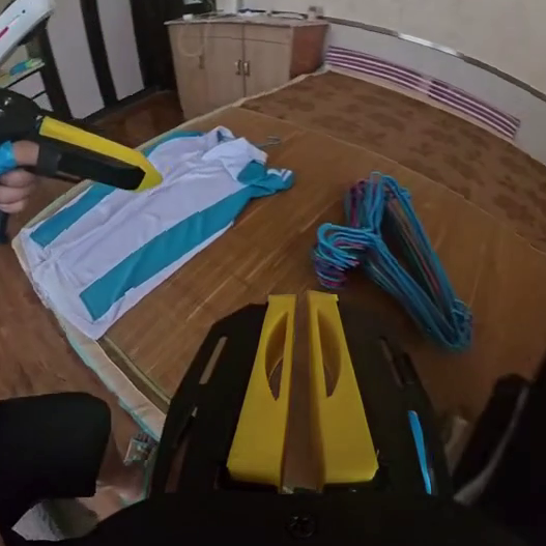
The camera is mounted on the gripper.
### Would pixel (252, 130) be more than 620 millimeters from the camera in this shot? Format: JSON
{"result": true}

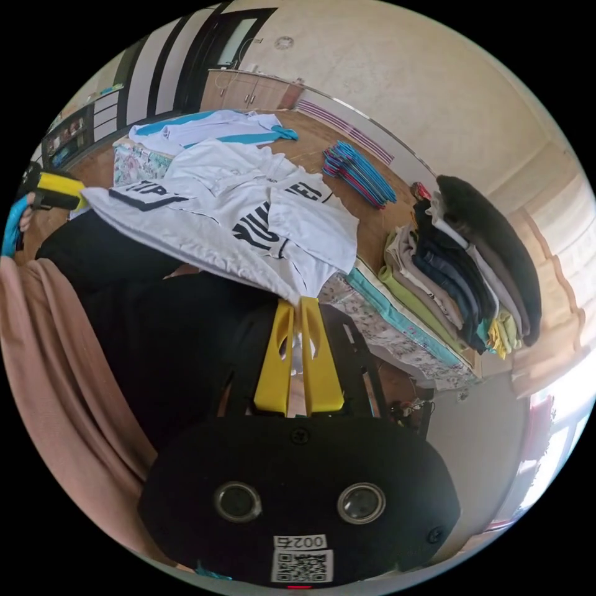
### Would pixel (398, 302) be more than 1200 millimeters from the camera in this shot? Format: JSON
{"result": false}

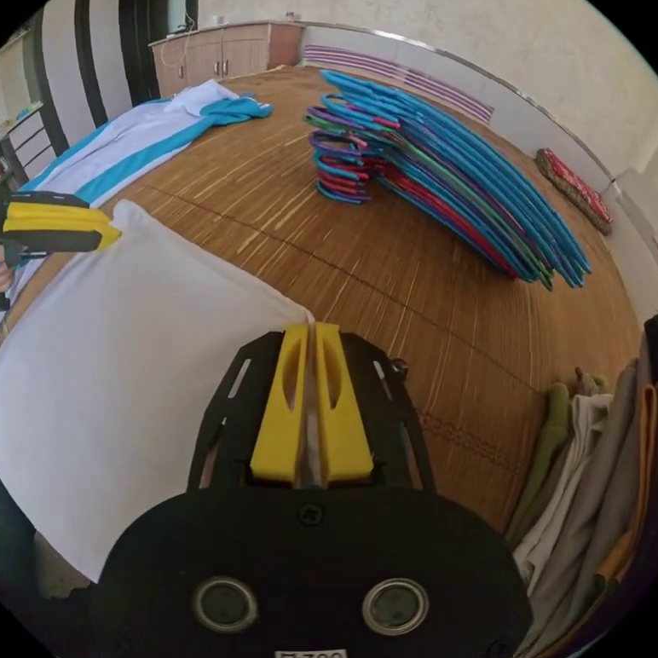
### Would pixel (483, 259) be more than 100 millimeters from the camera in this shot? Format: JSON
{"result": true}

